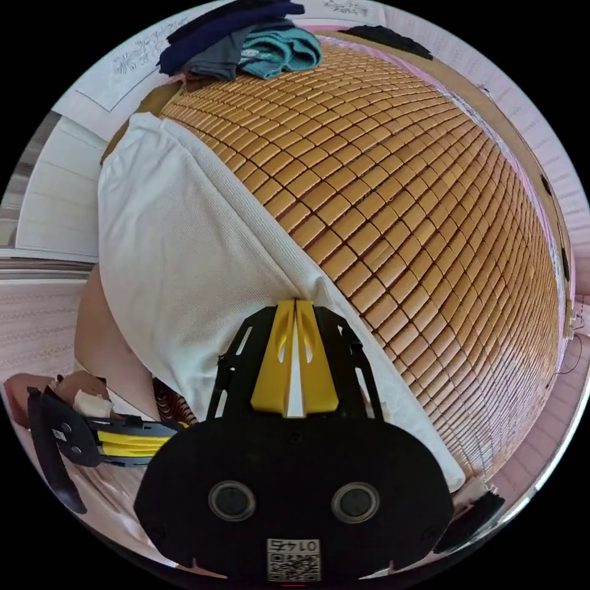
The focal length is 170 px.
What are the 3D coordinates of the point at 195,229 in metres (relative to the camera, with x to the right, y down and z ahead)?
(-0.110, -0.078, 0.163)

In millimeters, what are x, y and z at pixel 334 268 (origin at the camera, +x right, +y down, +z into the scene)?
(41, -36, 185)

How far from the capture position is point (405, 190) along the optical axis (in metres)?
0.17

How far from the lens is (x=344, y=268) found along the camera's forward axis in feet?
0.60

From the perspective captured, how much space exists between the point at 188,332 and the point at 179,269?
0.238 ft

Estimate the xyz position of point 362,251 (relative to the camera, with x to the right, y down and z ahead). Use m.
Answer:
(0.074, -0.056, 0.181)

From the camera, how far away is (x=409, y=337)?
0.18m

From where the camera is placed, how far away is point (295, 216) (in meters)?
0.18

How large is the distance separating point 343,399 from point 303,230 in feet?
0.56

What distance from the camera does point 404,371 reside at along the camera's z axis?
185mm

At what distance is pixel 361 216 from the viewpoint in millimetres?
178

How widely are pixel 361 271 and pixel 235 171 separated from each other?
207 millimetres

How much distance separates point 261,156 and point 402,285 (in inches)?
9.58

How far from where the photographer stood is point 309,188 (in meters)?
0.18

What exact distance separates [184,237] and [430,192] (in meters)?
0.32

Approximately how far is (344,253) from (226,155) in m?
0.22

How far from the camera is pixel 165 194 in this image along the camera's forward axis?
0.533 ft

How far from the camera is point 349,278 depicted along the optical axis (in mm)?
185
